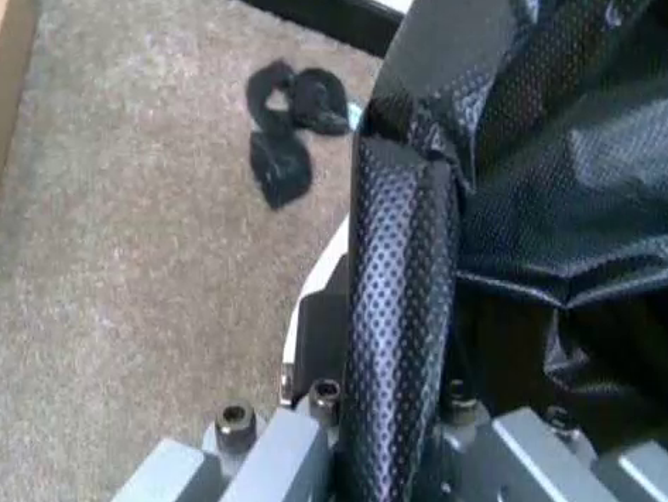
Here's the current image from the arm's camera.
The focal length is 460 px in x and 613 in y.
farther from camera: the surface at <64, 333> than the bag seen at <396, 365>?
Yes
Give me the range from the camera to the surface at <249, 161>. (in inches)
Looks like 17.5 in.
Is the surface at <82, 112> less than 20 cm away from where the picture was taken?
No
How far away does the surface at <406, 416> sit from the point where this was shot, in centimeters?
The depth is 8.6 cm.
